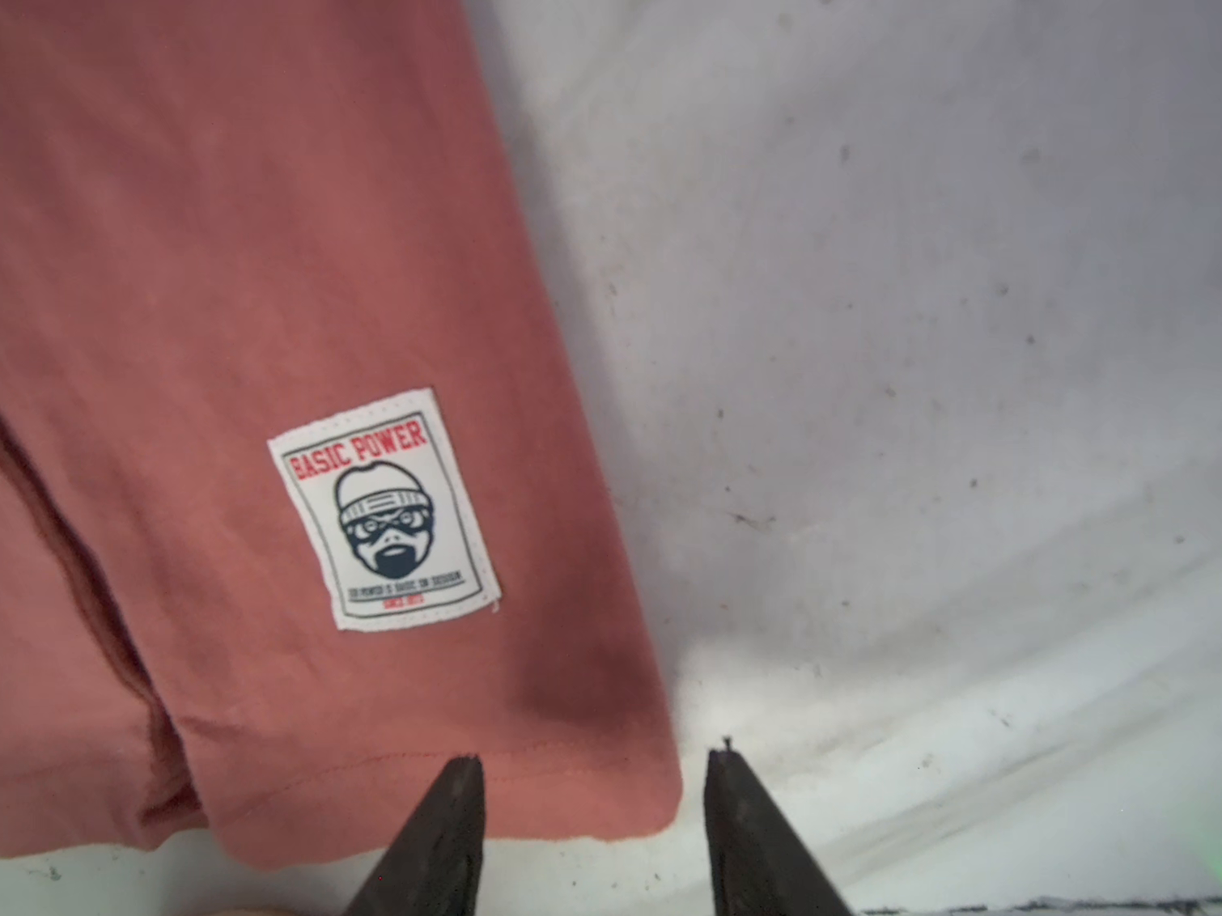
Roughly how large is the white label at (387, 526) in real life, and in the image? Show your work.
True size ≈ 4.6 cm
Opposite edges: (348, 411), (420, 624)
Size in the image = √((420 − 348)² + (624 − 411)²) = 225 px
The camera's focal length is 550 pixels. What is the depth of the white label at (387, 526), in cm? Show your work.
Depth = focal length × true size ÷ size in the image = 550 × 4.6 ÷ 225 = 11.2 cm
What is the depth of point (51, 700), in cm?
14.2
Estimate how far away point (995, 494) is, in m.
0.100
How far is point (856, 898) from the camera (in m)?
0.137
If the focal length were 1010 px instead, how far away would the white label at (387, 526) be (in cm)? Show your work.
Depth = focal length × true size ÷ size in the image = 1010 × 4.6 ÷ 225 = 20.6 cm
